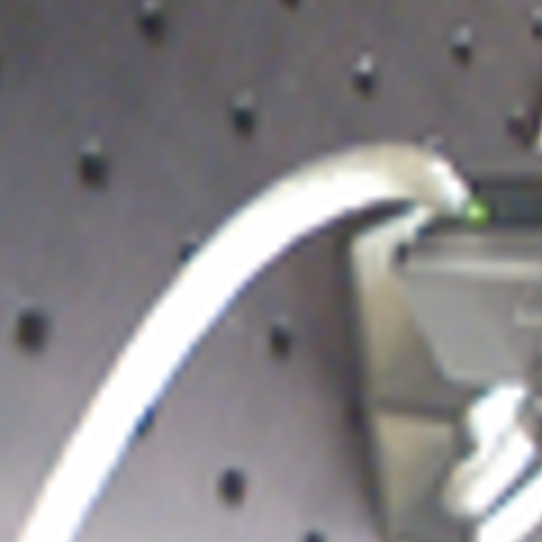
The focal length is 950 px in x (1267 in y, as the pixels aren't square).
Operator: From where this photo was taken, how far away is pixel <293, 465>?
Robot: approx. 196 millimeters
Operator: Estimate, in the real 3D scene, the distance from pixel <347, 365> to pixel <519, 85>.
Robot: approx. 82 millimeters
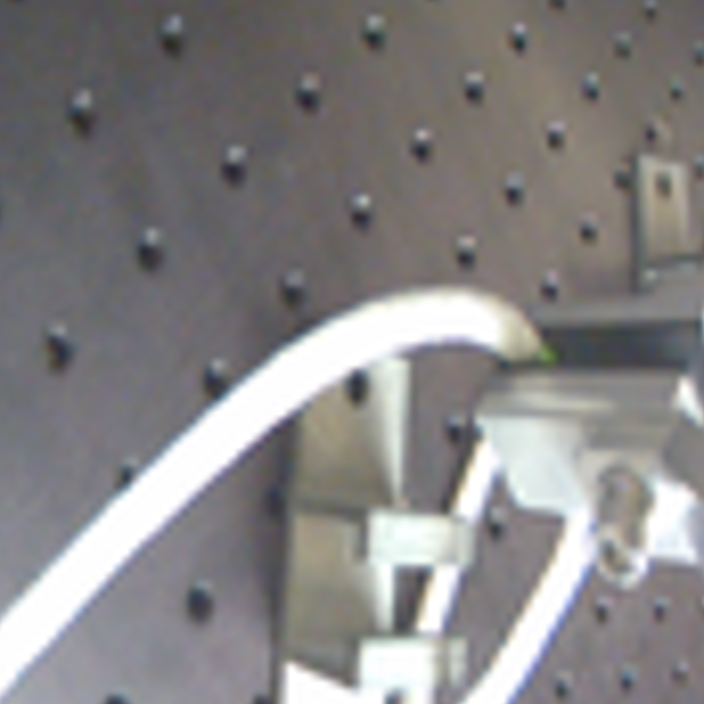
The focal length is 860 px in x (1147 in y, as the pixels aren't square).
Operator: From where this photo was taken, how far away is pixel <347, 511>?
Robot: approx. 172 millimeters
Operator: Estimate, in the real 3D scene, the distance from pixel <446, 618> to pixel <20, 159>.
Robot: approx. 133 millimeters
